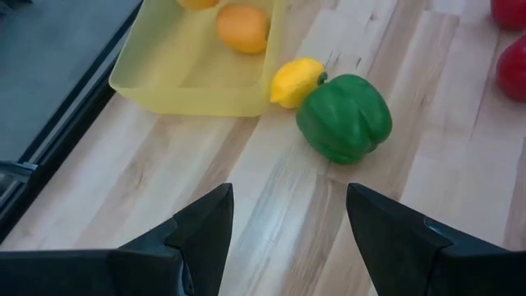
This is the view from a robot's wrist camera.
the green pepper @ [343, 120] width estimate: 7.9 cm
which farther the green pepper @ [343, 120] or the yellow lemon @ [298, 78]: the yellow lemon
